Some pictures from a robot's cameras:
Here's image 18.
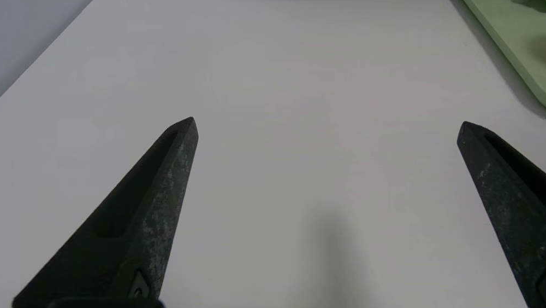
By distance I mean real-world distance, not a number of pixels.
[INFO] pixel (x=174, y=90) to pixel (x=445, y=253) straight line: 22.7 cm
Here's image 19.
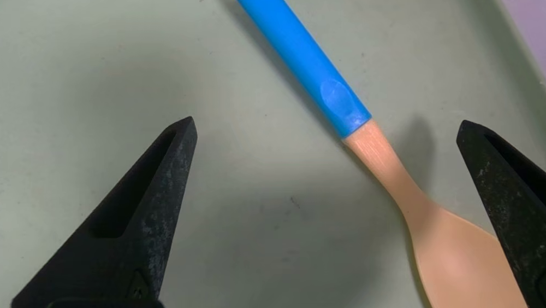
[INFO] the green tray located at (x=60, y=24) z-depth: 15.8 cm
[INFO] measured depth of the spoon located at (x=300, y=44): 13.1 cm
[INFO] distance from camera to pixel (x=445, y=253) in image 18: 17.6 cm
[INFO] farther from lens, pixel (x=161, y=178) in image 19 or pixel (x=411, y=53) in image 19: pixel (x=411, y=53) in image 19
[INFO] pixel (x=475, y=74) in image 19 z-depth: 14.0 cm
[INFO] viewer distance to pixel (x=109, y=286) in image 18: 6.7 cm
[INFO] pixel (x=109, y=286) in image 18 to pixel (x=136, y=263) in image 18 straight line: 1.0 cm
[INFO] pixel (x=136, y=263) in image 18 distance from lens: 7.7 cm
